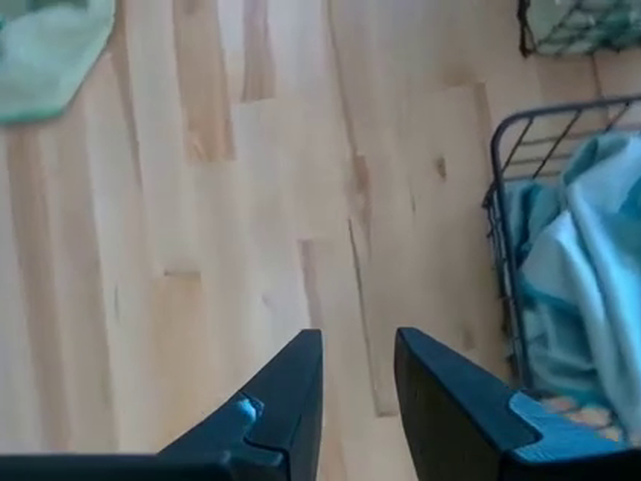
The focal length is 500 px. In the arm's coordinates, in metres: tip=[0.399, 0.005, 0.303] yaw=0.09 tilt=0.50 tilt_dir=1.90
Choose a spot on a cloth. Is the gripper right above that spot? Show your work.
Cloth: pixel (628, 317)
Going straight down, the gripper lands at: (383, 342)
Offset right in the image ≈ 0.140 m
Offset up in the image ≈ 0.015 m
Image right, in the arm's axes = (cos(yaw), sin(yaw)) = (cos(0.09), sin(0.09)) = (0.996, 0.090)
Image up, in the arm's axes = (-sin(yaw), cos(yaw)) = (-0.090, 0.996)
Move = offset right × image right + offset up × image up = 0.140 × (0.996, 0.090) + 0.015 × (-0.090, 0.996) = (0.138, 0.028) m
Target = tip + move = (0.399, 0.005) + (0.138, 0.028) = (0.537, 0.033) m
Length of the move = √(0.138² + 0.028²) = 0.141 m
Lined up (within 0.02 m)? 0.141 ≥ 0.02, so no
